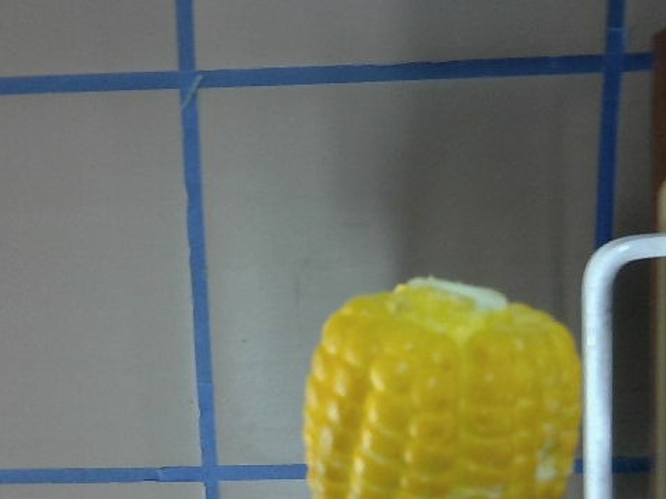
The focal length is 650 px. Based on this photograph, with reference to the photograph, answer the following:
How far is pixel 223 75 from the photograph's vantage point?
389 mm

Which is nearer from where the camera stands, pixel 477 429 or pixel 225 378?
pixel 477 429

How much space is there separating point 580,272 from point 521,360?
0.990 ft

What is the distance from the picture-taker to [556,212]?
381 millimetres

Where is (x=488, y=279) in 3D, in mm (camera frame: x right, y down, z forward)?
(93, 18, 388)

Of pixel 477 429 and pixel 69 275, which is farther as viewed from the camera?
pixel 69 275

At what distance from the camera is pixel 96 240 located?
40.6cm

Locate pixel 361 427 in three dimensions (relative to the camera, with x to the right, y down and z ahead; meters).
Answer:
(0.005, 0.030, 0.109)

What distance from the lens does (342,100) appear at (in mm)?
384

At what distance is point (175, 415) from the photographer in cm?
41.4

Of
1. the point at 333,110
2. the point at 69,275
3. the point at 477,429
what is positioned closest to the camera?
the point at 477,429

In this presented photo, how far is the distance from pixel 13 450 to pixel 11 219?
150 millimetres

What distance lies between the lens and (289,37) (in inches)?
15.10

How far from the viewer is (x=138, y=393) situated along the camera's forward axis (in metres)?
0.415

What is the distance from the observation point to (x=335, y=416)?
11.1 cm

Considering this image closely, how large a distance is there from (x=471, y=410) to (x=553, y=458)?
0.019 m

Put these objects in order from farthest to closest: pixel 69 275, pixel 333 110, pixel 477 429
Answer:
pixel 69 275 → pixel 333 110 → pixel 477 429

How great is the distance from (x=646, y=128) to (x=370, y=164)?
0.525ft

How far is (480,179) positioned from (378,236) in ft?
0.223

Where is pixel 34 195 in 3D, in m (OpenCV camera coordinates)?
(-0.180, -0.032, 0.406)

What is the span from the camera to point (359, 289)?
395 mm

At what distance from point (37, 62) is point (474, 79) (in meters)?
0.255

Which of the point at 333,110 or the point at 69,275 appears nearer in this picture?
the point at 333,110
